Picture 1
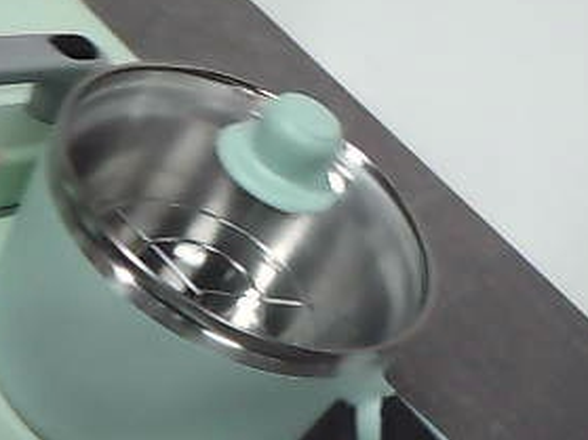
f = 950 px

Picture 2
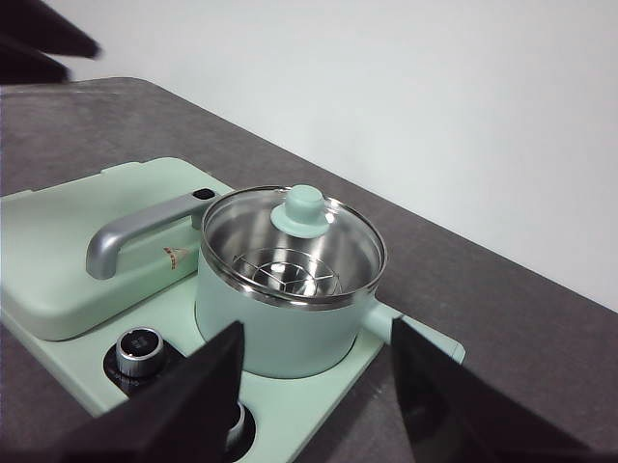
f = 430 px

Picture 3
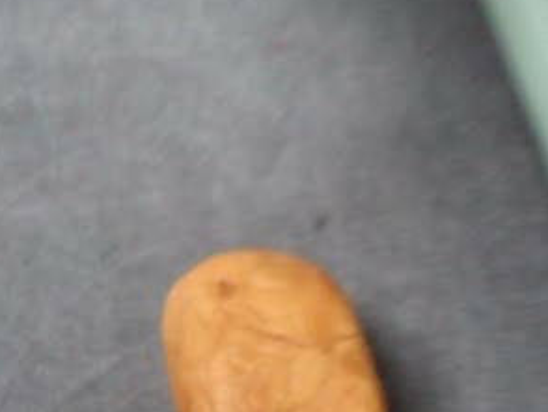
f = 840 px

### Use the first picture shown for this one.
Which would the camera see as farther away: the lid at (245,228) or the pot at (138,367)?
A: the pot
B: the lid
B: the lid

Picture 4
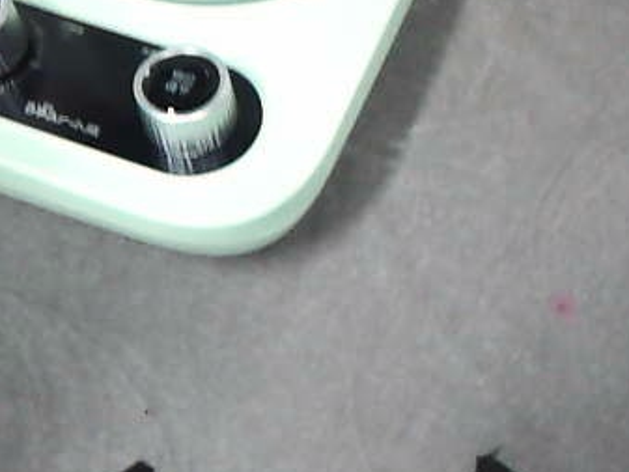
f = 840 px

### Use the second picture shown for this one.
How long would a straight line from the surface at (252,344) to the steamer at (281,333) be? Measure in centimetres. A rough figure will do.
3 cm

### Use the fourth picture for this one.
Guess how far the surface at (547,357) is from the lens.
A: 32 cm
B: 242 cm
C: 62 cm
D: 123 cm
A: 32 cm

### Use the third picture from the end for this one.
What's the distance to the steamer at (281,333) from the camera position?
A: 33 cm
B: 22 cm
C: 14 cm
A: 33 cm

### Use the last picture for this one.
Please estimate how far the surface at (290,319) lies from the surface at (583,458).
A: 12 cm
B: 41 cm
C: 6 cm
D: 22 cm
A: 12 cm

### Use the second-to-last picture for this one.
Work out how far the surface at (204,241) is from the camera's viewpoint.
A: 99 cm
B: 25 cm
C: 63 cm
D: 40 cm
B: 25 cm

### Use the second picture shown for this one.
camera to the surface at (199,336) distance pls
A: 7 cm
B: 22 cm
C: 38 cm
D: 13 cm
C: 38 cm

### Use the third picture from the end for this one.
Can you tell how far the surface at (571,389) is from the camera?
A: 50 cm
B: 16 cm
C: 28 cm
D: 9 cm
A: 50 cm

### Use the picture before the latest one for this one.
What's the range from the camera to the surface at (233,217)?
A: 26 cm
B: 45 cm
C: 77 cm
A: 26 cm

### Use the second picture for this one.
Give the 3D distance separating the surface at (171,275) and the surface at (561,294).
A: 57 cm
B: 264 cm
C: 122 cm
A: 57 cm

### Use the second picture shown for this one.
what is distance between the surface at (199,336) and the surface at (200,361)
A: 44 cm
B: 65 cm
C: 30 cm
C: 30 cm

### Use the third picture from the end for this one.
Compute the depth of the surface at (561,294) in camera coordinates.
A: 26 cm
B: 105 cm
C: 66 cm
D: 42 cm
C: 66 cm

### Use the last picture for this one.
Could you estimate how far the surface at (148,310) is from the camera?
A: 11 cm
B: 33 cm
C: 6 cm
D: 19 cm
B: 33 cm

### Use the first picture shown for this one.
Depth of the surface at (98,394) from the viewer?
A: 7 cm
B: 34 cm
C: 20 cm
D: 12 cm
B: 34 cm

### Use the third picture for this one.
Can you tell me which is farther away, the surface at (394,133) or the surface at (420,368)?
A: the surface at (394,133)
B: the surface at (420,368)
A: the surface at (394,133)

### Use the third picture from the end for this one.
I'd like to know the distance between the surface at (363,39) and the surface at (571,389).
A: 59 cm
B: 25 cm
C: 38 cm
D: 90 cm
A: 59 cm

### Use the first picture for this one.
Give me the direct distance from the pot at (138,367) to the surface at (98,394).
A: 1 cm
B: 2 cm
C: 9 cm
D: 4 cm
B: 2 cm

